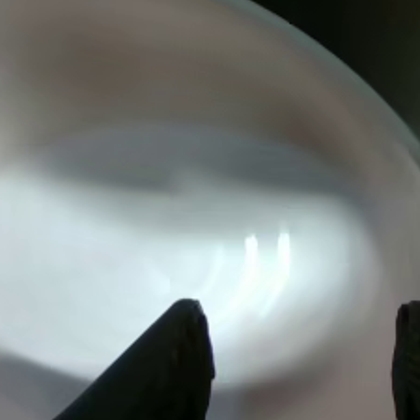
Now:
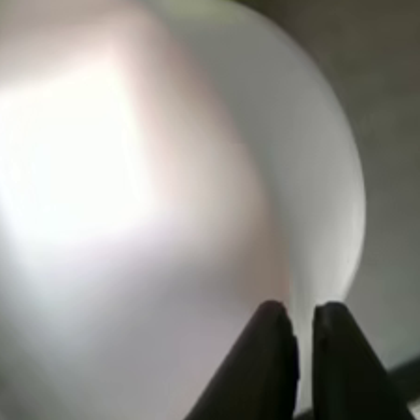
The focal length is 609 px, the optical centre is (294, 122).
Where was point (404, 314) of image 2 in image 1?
out of view
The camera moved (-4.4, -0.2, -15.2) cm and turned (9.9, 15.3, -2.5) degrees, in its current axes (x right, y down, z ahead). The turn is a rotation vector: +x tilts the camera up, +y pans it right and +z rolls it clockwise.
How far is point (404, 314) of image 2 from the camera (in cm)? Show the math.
In image 1: out of view, so can't triangulate
Depth by eye ~ 28.2 cm
